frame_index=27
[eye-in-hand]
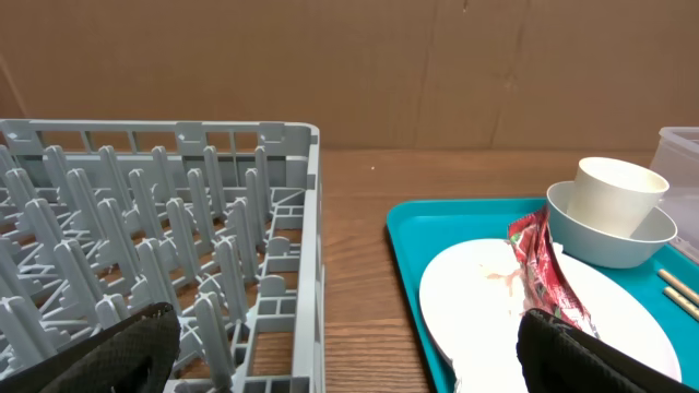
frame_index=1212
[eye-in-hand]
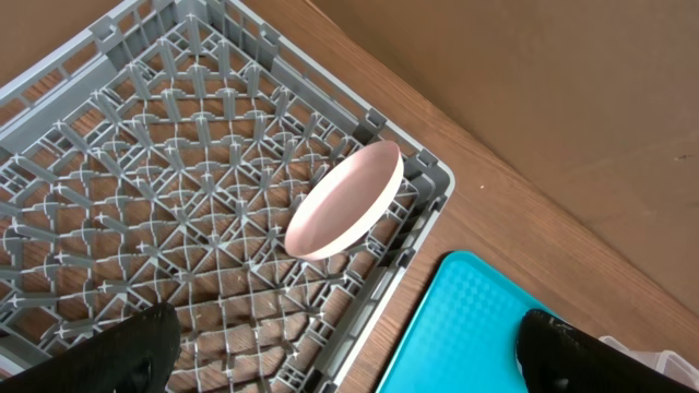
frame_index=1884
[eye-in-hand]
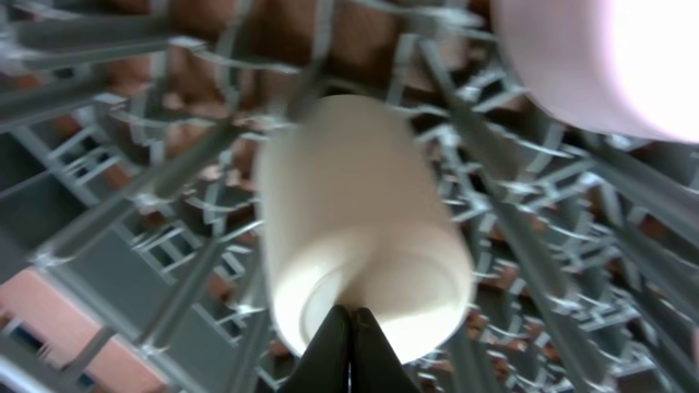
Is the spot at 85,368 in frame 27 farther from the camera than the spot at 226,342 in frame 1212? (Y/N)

N

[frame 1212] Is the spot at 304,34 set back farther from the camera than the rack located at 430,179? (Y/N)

Y

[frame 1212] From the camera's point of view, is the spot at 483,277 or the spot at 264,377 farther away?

spot at 483,277

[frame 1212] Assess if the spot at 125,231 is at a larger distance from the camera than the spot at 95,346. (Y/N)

Y

